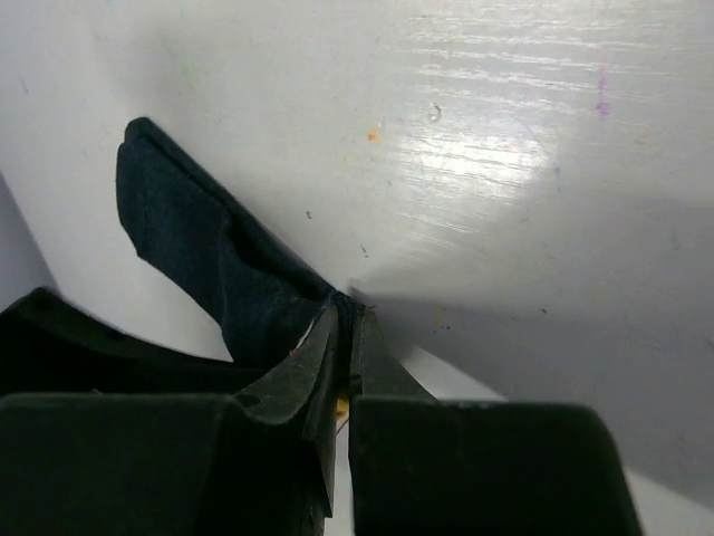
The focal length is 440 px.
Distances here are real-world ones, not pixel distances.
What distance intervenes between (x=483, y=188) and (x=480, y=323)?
0.131 ft

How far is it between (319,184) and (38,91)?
25.8 cm

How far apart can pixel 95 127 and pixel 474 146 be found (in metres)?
0.236

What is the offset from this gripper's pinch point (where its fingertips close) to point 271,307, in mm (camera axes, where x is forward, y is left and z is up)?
(22, 31, 2)

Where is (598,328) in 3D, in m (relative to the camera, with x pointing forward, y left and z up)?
(0.101, -0.054, -0.015)

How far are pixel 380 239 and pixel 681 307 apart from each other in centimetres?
7.8

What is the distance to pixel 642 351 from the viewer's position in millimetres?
97

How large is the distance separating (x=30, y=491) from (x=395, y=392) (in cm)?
5.8

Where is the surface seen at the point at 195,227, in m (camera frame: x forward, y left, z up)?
(0.195, 0.076, 0.017)

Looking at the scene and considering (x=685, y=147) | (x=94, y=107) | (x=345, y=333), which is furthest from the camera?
(x=94, y=107)

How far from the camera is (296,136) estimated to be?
0.140 meters

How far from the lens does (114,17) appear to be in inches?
7.12

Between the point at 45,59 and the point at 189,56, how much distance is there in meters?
0.158

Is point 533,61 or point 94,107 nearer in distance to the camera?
point 533,61

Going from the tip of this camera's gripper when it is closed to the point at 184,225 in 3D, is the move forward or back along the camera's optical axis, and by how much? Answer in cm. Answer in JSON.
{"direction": "forward", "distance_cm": 5.1}

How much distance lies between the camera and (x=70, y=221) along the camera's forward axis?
373 mm

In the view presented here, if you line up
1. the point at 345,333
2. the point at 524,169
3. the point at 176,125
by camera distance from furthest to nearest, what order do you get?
1. the point at 176,125
2. the point at 345,333
3. the point at 524,169

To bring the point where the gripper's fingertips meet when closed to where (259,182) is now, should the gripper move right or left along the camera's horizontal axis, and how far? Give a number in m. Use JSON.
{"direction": "left", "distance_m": 0.035}

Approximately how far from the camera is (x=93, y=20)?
19.5cm

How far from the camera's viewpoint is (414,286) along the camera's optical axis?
135 millimetres

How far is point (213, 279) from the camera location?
20.3 centimetres

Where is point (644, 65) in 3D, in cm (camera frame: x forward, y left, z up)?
(7.5, -4.8, 3.5)

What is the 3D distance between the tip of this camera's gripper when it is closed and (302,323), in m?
0.027

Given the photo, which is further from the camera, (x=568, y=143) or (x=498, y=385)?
(x=498, y=385)

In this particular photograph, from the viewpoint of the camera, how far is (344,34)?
0.366 feet

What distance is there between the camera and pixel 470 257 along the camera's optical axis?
0.117 metres
